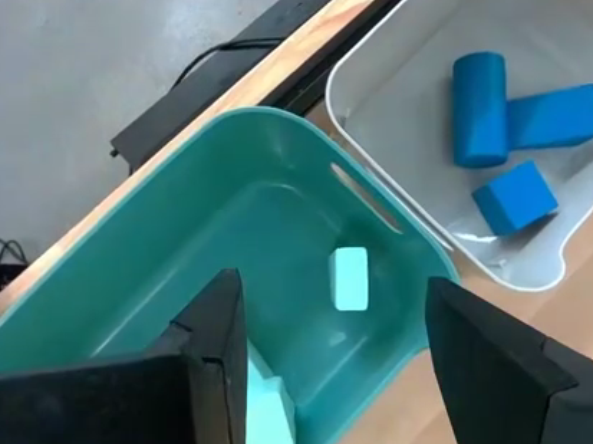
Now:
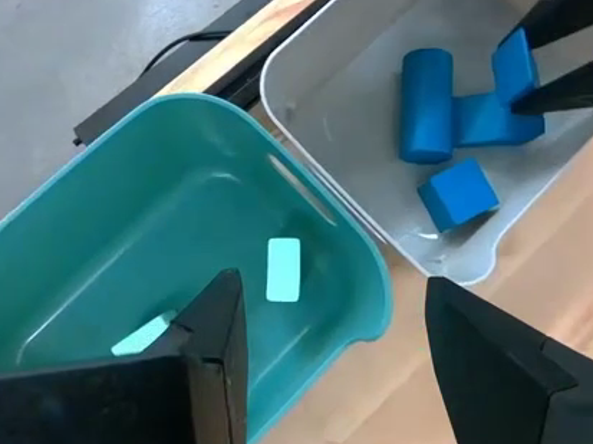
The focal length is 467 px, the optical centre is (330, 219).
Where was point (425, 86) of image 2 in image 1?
[480, 91]
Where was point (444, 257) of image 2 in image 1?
[504, 262]
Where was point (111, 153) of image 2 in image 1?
[181, 168]
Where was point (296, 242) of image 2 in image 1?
[363, 251]
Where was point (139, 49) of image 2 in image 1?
[167, 59]
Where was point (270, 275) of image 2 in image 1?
[339, 284]
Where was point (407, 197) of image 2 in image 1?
[461, 202]
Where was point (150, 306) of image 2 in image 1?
hidden
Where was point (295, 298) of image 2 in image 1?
[364, 307]
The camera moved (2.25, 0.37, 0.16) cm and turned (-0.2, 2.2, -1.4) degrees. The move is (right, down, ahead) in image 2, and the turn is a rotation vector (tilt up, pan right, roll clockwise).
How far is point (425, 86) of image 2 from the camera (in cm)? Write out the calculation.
In image 1: (480, 91)
Lens distortion: small
With the camera's turn undone = (480, 91) rotated by (0.2, -2.2, 1.4) degrees = (464, 94)
Shift in x = 464 - 425 = 39 px
Pixels from centre = 464 - 330 = 134 px
Depth = (focal length × move right - pixels from centre × move ahead) / shift = (467 × 2.25 - 134 × 0.16) / 39 = (1050.75 - 21.44) / 39 = 1029.31 / 39 = 26.4 cm
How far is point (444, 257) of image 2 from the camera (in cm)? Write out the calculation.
In image 1: (504, 262)
Lens distortion: small
With the camera's turn undone = (504, 262) rotated by (0.2, -2.2, 1.4) degrees = (483, 264)
Shift in x = 483 - 444 = 39 px
Pixels from centre = 483 - 330 = 153 px
Depth = (focal length × move right - pixels from centre × move ahead) / shift = (467 × 2.25 - 153 × 0.16) / 39 = (1050.75 - 24.48) / 39 = 1026.27 / 39 = 26.3 cm
